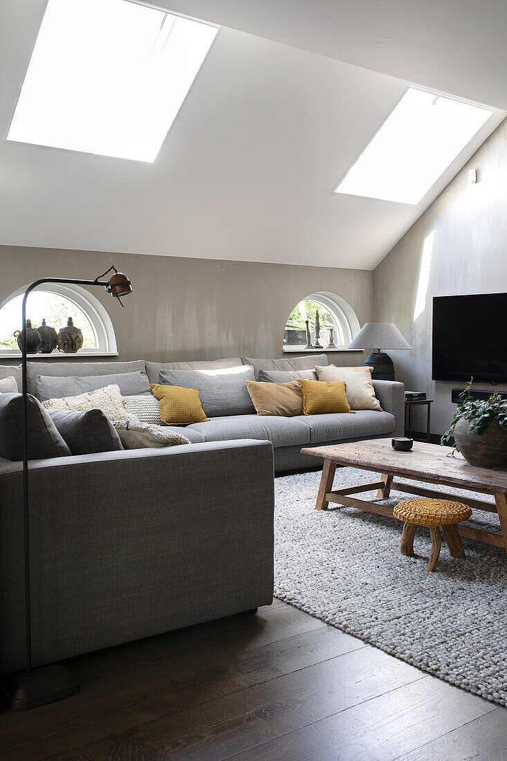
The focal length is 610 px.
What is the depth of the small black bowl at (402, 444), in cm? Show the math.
Opposite edges: (391, 444), (413, 444)
Physical size ≈ 12.8 cm
Size in pixels = 413 − 391 = 22 px
Depth = focal length × physical size ÷ size in pixels = 610 × 12.8 ÷ 22 = 354.9 cm
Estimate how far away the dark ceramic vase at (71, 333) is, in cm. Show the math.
Opposite edges: (70, 316), (70, 353)
Physical size ≈ 29.9 cm
Size in pixels = 353 − 316 = 37 px
Depth = focal length × physical size ÷ size in pixels = 610 × 29.9 ÷ 37 = 492.9 cm
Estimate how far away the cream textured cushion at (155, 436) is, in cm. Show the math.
Opposite edges: (120, 440), (190, 440)
Physical size ≈ 25.2 cm
Size in pixels = 190 − 120 = 70 px
Depth = focal length × physical size ÷ size in pixels = 610 × 25.2 ÷ 70 = 219.6 cm
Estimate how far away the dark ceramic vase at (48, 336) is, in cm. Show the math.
Opposite edges: (44, 319), (47, 353)
Physical size ≈ 27.4 cm
Size in pixels = √((47 − 44)² + (353 − 319)²) = 34 px
Depth = focal length × physical size ÷ size in pixels = 610 × 27.4 ÷ 34 = 491.6 cm
